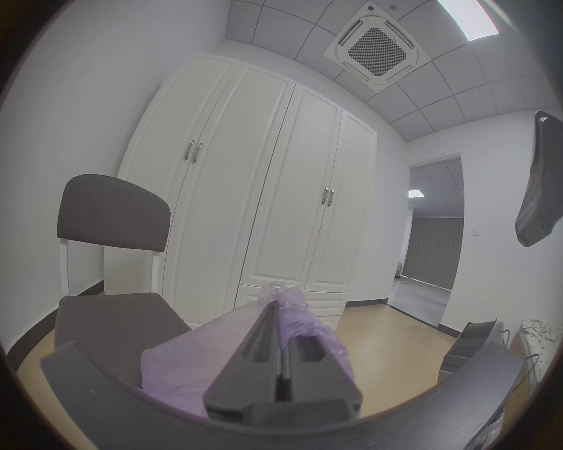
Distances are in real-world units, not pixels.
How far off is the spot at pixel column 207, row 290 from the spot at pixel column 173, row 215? It comes to 42 centimetres.
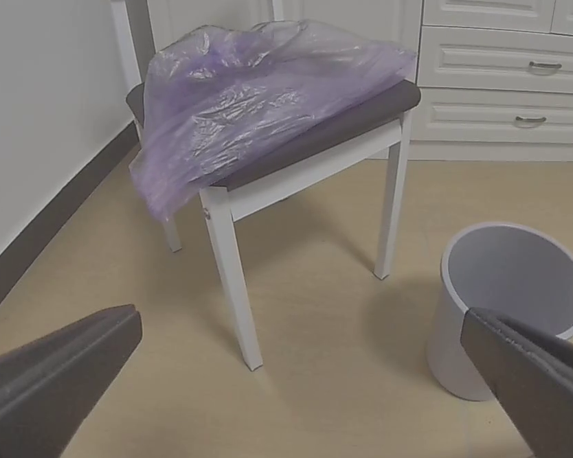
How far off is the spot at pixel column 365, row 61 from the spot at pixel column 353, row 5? It comes to 51 centimetres.
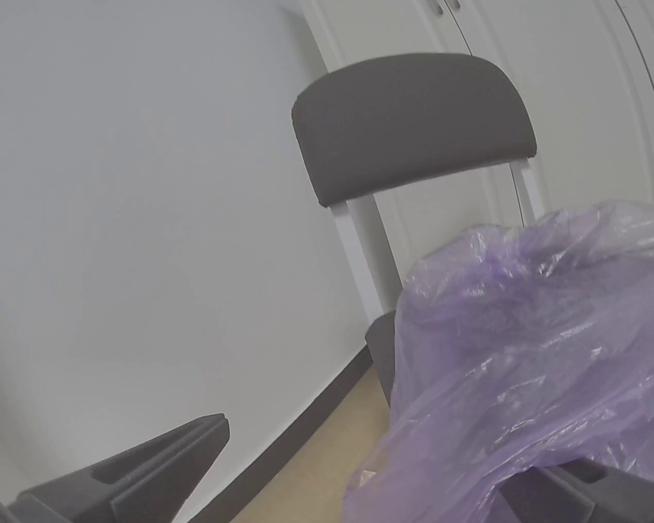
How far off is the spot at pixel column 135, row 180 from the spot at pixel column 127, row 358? It comes to 39 centimetres.
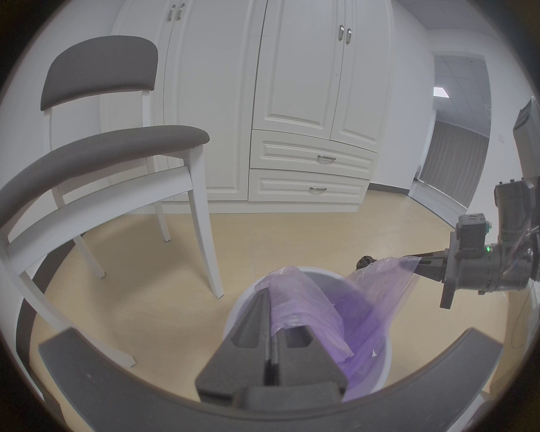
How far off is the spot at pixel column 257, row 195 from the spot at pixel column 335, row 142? It comes to 51 centimetres.
